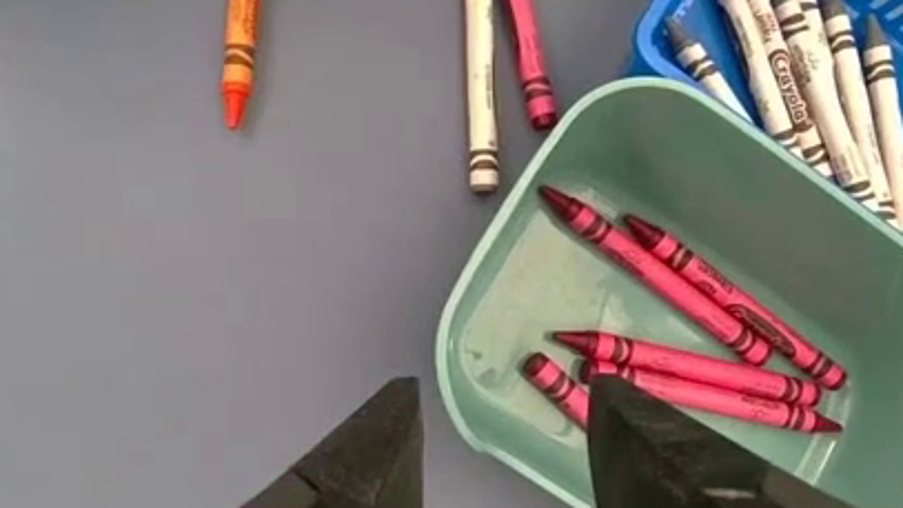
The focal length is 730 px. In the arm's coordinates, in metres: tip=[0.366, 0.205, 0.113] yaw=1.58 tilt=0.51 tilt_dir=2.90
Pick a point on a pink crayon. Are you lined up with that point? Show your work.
Pink crayon: at (735, 300)
Where the gripper would land: (453, 416)
Offset right in the picture ≈ 0.099 m
Offset up in the picture ≈ 0.035 m
Picture right, in the arm's axes = (cos(yaw), sin(yaw)) = (cos(1.58), sin(1.58)) = (-0.009, 1.000)
Picture up, in the arm's axes = (-sin(yaw), cos(yaw)) = (-1.000, -0.009)
Move = offset right × picture right + offset up × picture up = 0.099 × (-0.009, 1.000) + 0.035 × (-1.000, -0.009) = (-0.036, 0.099) m
Goal = tip + move = (0.366, 0.205) + (-0.036, 0.099) = (0.330, 0.304) m
Length of the move = √((-0.036)² + 0.099²) = 0.105 m
Lined up (within 0.02 m)? 0.105 ≥ 0.02, so no
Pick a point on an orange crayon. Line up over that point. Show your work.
Orange crayon: at (247, 1)
Where the gripper would land: (453, 416)
Offset right in the picture ≈ -0.055 m
Offset up in the picture ≈ 0.120 m
Picture right, in the arm's axes = (cos(yaw), sin(yaw)) = (cos(1.58), sin(1.58)) = (-0.009, 1.000)
Picture up, in the arm's axes = (-sin(yaw), cos(yaw)) = (-1.000, -0.009)
Move = offset right × picture right + offset up × picture up = -0.055 × (-0.009, 1.000) + 0.120 × (-1.000, -0.009) = (-0.120, -0.056) m
Goal = tip + move = (0.366, 0.205) + (-0.120, -0.056) = (0.246, 0.149) m
Length of the move = √((-0.120)² + (-0.056)²) = 0.132 m
Lined up already (within 0.02 m)? 0.132 ≥ 0.02, so no
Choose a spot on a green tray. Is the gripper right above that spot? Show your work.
Green tray: at (662, 158)
Where the gripper would land: (453, 416)
Offset right in the picture ≈ 0.063 m
Offset up in the picture ≈ 0.070 m
Picture right, in the arm's axes = (cos(yaw), sin(yaw)) = (cos(1.58), sin(1.58)) = (-0.009, 1.000)
Picture up, in the arm's axes = (-sin(yaw), cos(yaw)) = (-1.000, -0.009)
Move = offset right × picture right + offset up × picture up = 0.063 × (-0.009, 1.000) + 0.070 × (-1.000, -0.009) = (-0.071, 0.062) m
Goal = tip + move = (0.366, 0.205) + (-0.071, 0.062) = (0.295, 0.267) m
Length of the move = √((-0.071)² + 0.062²) = 0.094 m
Lined up (within 0.02 m)? 0.094 ≥ 0.02, so no
